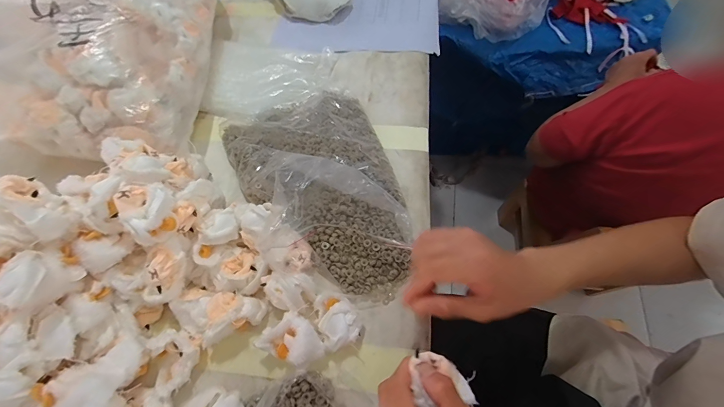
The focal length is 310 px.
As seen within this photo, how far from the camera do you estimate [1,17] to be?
1.315ft

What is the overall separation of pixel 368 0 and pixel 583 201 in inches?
22.95

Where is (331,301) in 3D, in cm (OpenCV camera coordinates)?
(-3.4, 11.0, 35.4)

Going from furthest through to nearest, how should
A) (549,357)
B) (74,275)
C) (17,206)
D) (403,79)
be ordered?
1. (403,79)
2. (549,357)
3. (74,275)
4. (17,206)

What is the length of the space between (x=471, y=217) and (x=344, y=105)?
2.761 feet

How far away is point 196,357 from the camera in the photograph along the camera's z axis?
13.42 inches

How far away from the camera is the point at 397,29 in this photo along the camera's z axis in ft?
1.883

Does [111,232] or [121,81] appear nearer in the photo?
[111,232]

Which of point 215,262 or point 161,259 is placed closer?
point 161,259

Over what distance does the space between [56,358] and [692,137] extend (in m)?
0.801

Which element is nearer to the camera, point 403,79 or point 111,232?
point 111,232

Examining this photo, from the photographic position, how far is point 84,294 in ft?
1.032

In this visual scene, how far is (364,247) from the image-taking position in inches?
15.18

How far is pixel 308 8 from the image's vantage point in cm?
58.0

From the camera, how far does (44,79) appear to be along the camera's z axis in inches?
15.42

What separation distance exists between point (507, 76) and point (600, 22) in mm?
270

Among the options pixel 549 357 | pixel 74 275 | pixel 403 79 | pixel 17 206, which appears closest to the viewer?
pixel 17 206

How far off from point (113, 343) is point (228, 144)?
27.4 cm

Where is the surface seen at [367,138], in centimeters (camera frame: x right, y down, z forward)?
(0.8, -9.4, 45.2)

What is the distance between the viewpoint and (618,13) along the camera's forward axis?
2.656 feet

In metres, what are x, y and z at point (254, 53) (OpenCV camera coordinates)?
(-0.190, -0.266, 0.558)

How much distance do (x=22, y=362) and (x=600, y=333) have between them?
2.079 ft

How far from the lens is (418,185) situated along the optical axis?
427 millimetres
